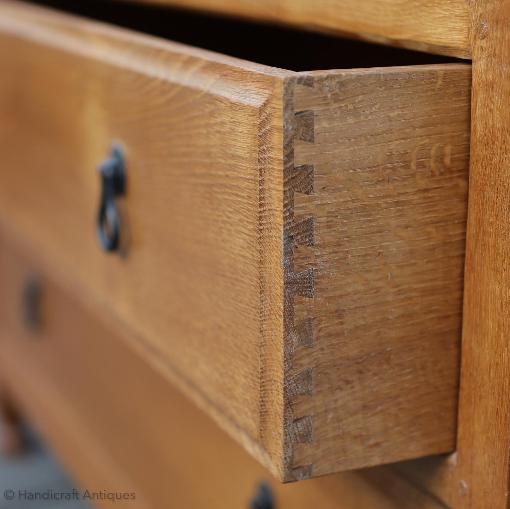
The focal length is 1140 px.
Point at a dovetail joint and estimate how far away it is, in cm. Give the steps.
Location: (299, 286)
Opposite edges: (295, 479), (311, 78)
Size in pixels = √((311 − 295)² + (479 − 78)²) = 401 px
Actual size ≈ 18.4 cm
Distance from the camera = focal length × actual size ÷ size in pixels = 1140 × 18.4 ÷ 401 = 52.3 cm
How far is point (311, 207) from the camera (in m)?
0.519
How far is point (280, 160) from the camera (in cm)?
51.1
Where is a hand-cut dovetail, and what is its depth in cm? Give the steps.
Location: (303, 333)
Opposite edges: (299, 346), (309, 318)
Size in pixels = √((309 − 299)² + (346 − 318)²) = 30 px
Actual size ≈ 1.4 cm
Distance from the camera = focal length × actual size ÷ size in pixels = 1140 × 1.4 ÷ 30 = 53.2 cm
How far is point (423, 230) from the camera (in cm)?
54.7
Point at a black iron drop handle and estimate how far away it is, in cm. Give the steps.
Location: (109, 198)
Opposite edges: (106, 250), (114, 145)
Size in pixels = √((114 − 106)² + (250 − 145)²) = 105 px
Actual size ≈ 6.4 cm
Distance from the camera = focal length × actual size ÷ size in pixels = 1140 × 6.4 ÷ 105 = 69.5 cm
